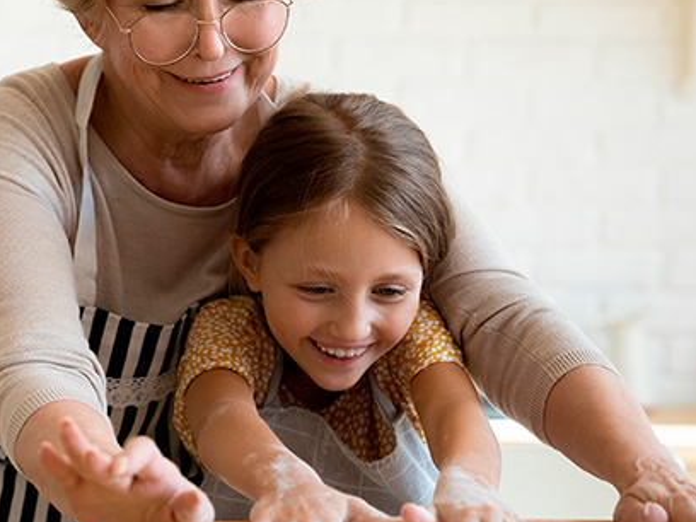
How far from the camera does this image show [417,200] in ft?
4.88

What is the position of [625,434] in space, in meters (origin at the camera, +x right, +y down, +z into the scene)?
(0.24, 0.15, 1.31)

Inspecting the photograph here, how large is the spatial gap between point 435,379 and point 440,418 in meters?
0.07

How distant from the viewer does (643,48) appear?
3.40 metres

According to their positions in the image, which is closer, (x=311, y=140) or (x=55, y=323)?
(x=55, y=323)

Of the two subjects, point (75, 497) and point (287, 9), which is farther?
point (287, 9)

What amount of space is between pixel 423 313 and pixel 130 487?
1.95 feet

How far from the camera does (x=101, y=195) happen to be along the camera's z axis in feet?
5.01

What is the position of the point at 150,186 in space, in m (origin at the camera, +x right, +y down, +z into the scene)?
(-0.20, -0.08, 1.57)

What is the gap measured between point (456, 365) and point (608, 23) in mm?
2061

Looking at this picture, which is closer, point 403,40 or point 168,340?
point 168,340

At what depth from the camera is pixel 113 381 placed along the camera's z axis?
1503mm

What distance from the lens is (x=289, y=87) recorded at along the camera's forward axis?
170 centimetres

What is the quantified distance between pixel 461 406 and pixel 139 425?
1.09ft

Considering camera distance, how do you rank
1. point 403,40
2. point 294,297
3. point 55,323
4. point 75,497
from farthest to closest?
point 403,40 → point 294,297 → point 55,323 → point 75,497

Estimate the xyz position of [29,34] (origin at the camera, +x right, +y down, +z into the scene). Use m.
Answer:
(-0.68, -0.48, 3.25)

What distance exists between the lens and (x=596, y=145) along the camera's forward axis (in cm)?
341

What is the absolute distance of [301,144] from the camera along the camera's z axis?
1.49 m

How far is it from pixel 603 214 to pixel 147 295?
2006mm

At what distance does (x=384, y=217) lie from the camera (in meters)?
1.46

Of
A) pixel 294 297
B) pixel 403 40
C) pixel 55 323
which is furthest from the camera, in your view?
pixel 403 40

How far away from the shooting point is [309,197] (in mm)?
1455

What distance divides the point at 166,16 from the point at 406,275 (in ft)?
1.09
